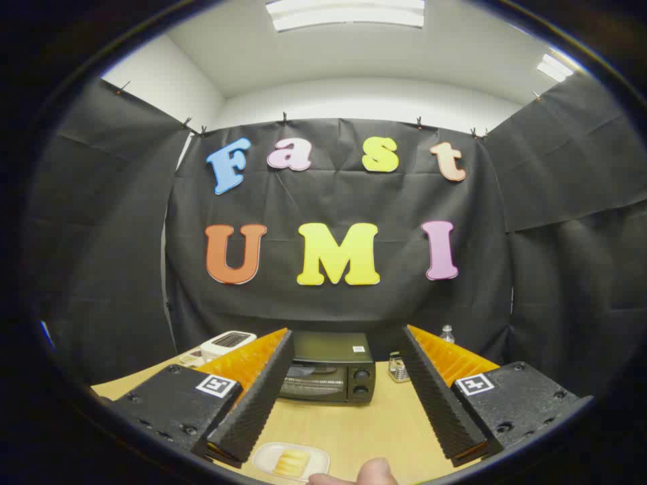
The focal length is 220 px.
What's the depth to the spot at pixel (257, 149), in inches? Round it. 43 inches.
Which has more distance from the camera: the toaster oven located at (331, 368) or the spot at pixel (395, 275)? The spot at pixel (395, 275).
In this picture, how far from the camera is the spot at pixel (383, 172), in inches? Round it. 40 inches.
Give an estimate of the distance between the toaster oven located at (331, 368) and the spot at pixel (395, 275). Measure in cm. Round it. 57 centimetres.
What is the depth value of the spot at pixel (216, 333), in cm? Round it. 85 centimetres.
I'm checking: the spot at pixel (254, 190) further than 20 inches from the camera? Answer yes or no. Yes.
